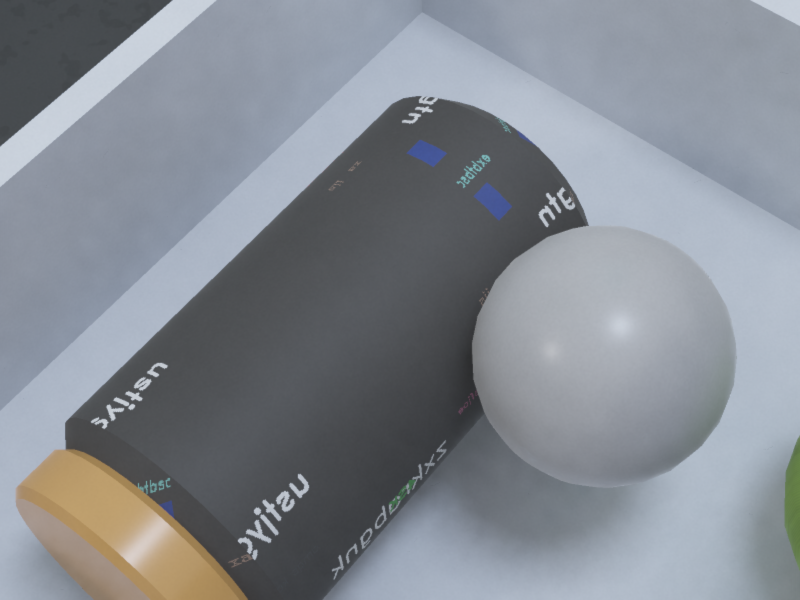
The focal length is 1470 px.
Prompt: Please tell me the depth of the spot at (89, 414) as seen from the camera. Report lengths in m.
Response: About 0.317 m

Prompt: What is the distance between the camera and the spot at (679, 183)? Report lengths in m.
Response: About 0.421 m

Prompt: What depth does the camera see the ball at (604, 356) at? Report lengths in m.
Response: About 0.292 m

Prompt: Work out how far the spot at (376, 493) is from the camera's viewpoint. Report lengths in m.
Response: About 0.323 m

